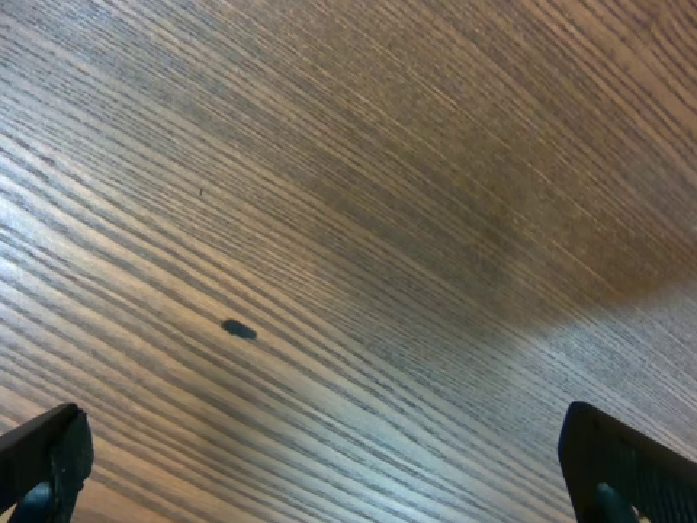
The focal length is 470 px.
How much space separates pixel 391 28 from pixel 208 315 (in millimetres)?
111

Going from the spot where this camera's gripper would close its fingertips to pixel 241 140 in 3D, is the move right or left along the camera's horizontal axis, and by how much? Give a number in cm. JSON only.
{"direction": "left", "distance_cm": 2.8}

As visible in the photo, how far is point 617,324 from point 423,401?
84 millimetres

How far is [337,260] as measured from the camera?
164 mm

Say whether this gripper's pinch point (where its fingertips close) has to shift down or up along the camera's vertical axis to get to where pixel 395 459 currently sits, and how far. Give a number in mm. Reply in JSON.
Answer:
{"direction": "down", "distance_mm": 51}

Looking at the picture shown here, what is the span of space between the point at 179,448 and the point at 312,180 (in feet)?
0.389

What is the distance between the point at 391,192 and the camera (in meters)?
0.158

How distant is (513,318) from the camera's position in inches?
7.26

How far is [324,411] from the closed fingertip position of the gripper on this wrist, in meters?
0.096

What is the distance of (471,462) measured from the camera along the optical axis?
20.9 centimetres

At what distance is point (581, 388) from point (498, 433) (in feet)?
0.130

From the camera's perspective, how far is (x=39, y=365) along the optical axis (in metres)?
0.161

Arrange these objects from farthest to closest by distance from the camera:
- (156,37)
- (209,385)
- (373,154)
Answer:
(209,385) → (373,154) → (156,37)

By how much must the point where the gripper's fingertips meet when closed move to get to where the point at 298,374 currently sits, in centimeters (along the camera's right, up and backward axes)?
(-1.4, -0.9, -8.4)

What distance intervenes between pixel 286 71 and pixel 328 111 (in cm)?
1.7

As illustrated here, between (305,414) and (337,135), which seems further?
(305,414)

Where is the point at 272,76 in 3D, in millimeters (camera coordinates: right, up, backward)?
(-23, 55, -139)

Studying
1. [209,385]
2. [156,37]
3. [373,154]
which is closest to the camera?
[156,37]

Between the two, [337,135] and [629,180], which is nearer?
[337,135]

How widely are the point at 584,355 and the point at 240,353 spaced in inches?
5.46

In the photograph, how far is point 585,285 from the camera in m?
0.184

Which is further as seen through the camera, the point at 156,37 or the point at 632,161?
the point at 632,161

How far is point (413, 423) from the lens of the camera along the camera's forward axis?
19.6 centimetres

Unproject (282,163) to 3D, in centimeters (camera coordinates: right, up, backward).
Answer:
(-2.1, 3.1, -14.9)

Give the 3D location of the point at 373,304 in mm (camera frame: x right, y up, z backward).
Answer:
(9, -16, -173)

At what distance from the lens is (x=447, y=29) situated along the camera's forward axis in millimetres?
142

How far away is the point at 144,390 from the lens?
0.171 m
